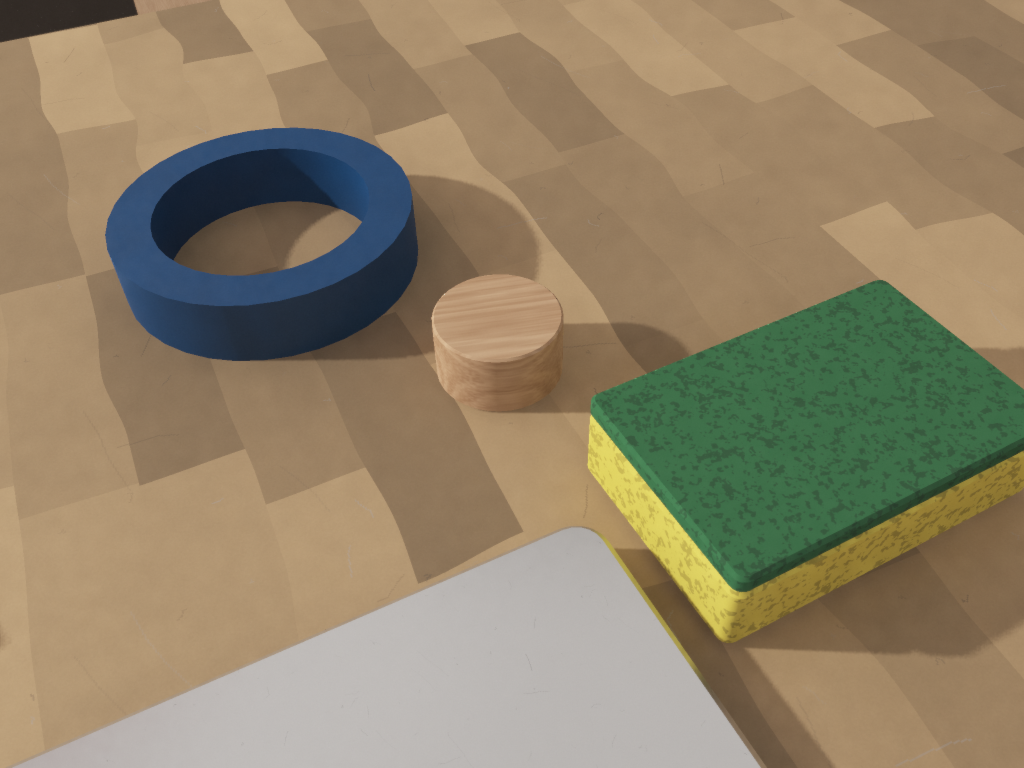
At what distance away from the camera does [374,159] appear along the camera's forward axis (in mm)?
362

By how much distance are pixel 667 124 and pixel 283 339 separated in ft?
0.657

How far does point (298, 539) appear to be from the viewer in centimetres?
27.1

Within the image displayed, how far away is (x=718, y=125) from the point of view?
1.375 ft

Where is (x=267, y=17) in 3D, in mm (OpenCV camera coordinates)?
(-126, -189, 502)

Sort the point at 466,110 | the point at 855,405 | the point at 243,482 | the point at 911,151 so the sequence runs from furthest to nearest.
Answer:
the point at 466,110
the point at 911,151
the point at 243,482
the point at 855,405

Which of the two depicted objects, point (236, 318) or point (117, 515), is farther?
point (236, 318)

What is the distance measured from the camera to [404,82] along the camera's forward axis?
0.451 m

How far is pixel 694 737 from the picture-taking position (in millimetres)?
217

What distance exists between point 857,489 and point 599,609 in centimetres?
7.0

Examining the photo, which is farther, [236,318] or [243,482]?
[236,318]

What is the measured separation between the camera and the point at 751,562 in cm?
22.7

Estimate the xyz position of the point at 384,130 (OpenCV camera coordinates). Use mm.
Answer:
(-55, -110, 422)

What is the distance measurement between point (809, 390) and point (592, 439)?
0.199ft

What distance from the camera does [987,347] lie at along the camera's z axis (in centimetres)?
31.9

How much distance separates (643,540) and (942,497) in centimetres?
7.7

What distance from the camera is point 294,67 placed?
1.522 ft
